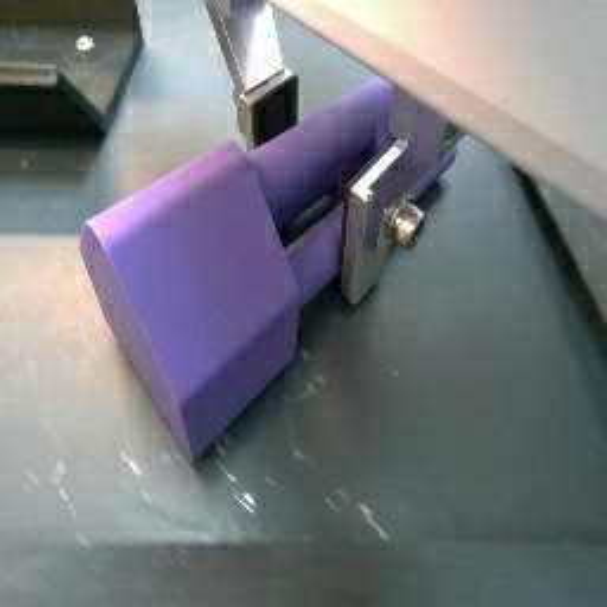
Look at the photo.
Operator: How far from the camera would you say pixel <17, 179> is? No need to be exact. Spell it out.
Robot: one hundred sixty-six millimetres
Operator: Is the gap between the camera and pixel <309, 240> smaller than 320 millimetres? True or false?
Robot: true
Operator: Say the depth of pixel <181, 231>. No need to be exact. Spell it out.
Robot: ninety-nine millimetres
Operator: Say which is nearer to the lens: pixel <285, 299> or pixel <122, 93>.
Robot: pixel <285, 299>
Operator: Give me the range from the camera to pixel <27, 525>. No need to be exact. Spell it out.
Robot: one hundred millimetres
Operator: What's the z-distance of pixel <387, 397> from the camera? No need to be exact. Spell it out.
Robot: one hundred twenty-two millimetres
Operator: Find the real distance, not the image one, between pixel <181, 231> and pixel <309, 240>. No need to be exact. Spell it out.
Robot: fifty-three millimetres
